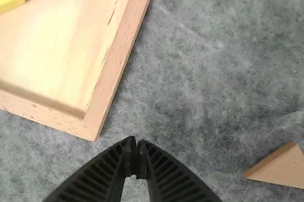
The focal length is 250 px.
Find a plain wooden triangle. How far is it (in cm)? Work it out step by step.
Pixel: (285, 168)
Opposite edges: (283, 184), (291, 142)
Apparent size = √((291 − 283)² + (184 − 142)²) = 43 px
Actual size ≈ 2.4 cm
Depth = focal length × actual size / apparent size = 250 × 2.4 / 43 = 14.0 cm
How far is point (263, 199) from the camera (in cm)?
14.7
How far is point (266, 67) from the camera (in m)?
0.144
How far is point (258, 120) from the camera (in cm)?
14.5
